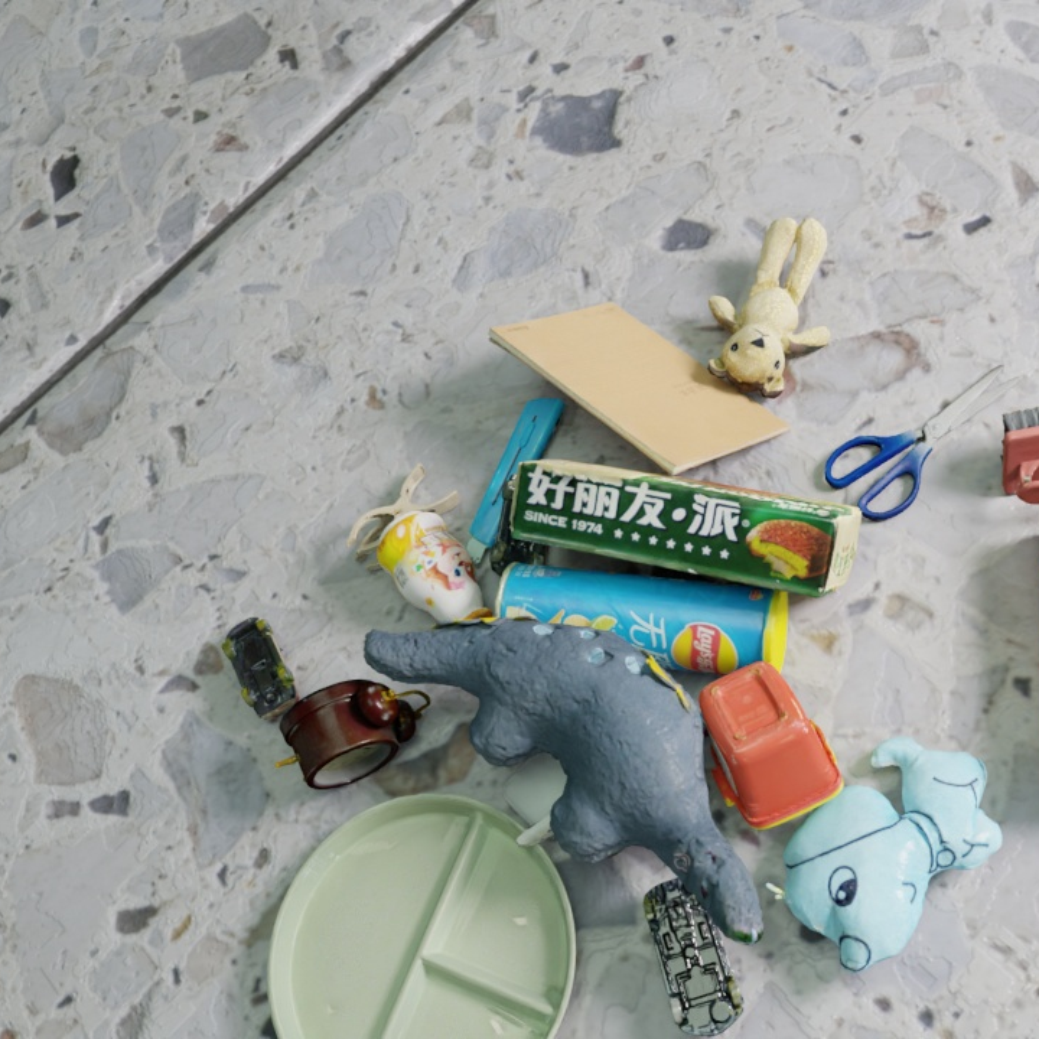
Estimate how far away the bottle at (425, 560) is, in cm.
106.0
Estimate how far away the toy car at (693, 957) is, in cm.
89.1
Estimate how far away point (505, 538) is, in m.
1.055
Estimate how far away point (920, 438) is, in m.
1.030
